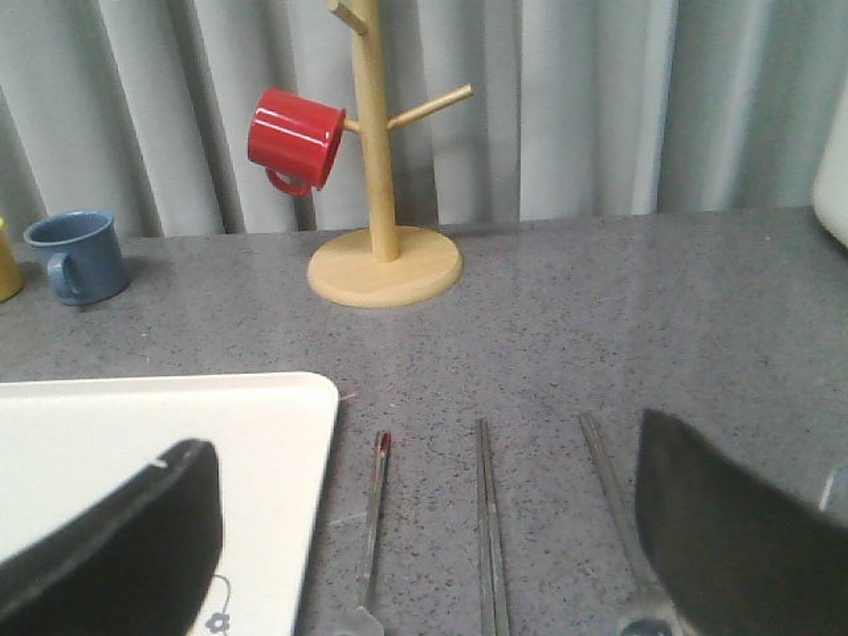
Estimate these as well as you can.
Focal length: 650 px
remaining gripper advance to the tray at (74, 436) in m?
0.285
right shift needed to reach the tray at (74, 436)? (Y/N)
N
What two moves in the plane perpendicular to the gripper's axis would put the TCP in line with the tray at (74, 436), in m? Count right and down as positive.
(-0.239, 0.170)
